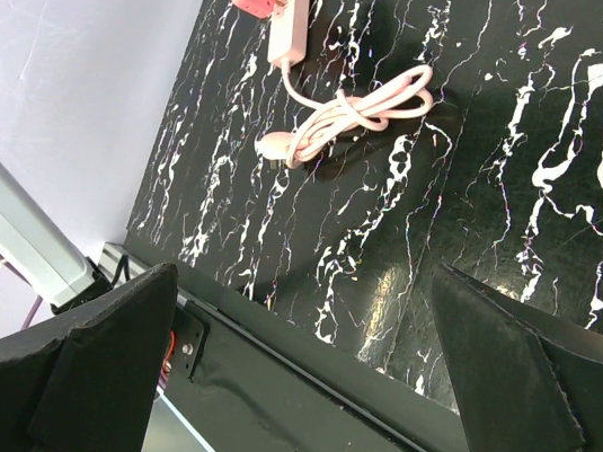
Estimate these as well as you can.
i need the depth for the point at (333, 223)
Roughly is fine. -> Maybe 0.44 metres.
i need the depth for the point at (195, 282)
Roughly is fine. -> Maybe 0.60 metres.
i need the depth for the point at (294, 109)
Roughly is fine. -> Maybe 0.52 metres.
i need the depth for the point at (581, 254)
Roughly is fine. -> Maybe 0.28 metres.
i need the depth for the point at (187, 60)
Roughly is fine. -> Maybe 0.78 metres.
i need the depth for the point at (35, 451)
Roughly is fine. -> Maybe 0.07 metres.
